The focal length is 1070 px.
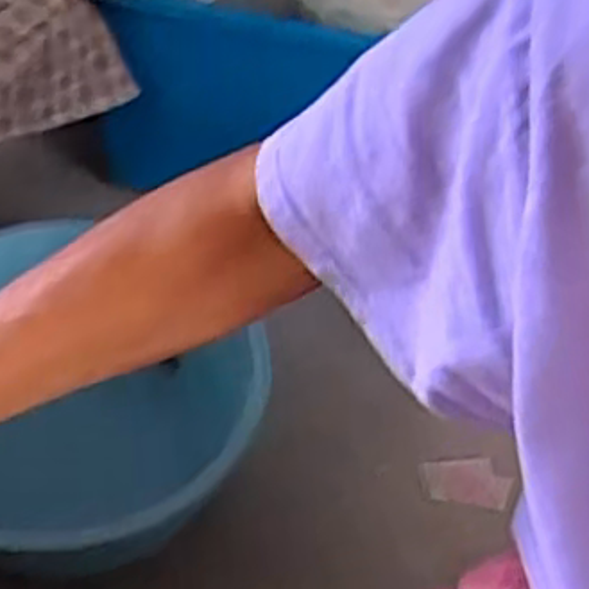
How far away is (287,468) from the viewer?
1.03 m

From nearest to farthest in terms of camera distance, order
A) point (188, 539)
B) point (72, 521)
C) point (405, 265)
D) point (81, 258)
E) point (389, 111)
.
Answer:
point (389, 111)
point (405, 265)
point (81, 258)
point (72, 521)
point (188, 539)

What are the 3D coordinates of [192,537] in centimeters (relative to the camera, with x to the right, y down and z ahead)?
(-9.5, 22.5, 98.9)

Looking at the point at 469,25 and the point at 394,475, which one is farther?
the point at 394,475

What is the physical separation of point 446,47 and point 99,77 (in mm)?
945

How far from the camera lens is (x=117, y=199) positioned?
5.260 ft

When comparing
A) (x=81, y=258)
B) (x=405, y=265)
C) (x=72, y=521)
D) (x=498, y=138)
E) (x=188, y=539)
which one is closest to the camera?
(x=498, y=138)

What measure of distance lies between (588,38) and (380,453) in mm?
831

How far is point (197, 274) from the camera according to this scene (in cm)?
45.7

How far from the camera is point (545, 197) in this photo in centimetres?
28.2

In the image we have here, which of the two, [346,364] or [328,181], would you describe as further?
[346,364]

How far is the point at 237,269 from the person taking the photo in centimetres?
46.4

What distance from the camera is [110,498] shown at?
2.901ft

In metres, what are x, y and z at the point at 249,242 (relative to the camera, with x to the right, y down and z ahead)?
(-0.019, -0.022, 0.458)

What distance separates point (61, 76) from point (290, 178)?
81.3cm

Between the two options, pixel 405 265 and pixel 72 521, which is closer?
pixel 405 265

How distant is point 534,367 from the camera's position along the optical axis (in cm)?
30.3

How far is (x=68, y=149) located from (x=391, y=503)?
0.73m

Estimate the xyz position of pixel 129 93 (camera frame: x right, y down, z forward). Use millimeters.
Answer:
(-192, -234, 1233)

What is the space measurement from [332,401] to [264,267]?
58.9cm

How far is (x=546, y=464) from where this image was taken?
1.033 feet

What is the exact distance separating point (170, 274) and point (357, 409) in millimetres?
623

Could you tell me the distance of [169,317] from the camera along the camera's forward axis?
46.8 cm
